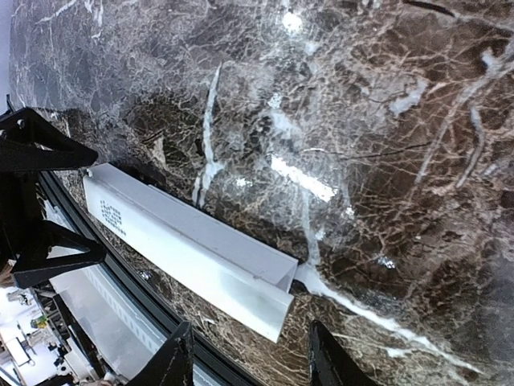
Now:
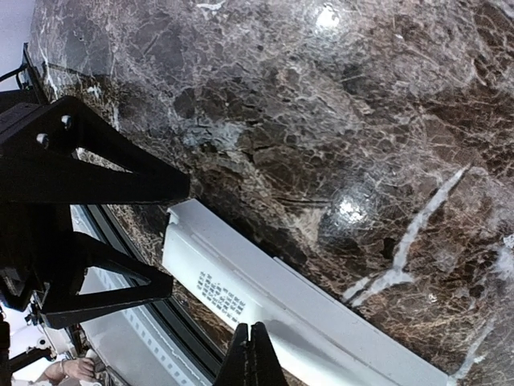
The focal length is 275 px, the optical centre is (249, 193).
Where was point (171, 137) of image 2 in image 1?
[93, 128]
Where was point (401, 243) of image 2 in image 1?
[204, 139]
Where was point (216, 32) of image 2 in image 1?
[101, 51]
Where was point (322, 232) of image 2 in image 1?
[166, 154]
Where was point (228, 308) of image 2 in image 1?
[116, 222]
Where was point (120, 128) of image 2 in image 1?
[70, 135]
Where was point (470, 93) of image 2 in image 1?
[208, 19]
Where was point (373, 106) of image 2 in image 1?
[166, 58]
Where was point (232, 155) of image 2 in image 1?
[119, 124]
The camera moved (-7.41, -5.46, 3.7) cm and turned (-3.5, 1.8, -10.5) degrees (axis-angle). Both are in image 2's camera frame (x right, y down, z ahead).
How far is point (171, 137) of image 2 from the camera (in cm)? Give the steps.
Same point in image 1: (93, 128)
Lens distortion: too large to triangulate
Depth by eye ~ 14.6 cm
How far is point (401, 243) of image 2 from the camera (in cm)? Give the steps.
Same point in image 1: (204, 139)
Lens distortion: too large to triangulate
Depth by eye ~ 8.7 cm
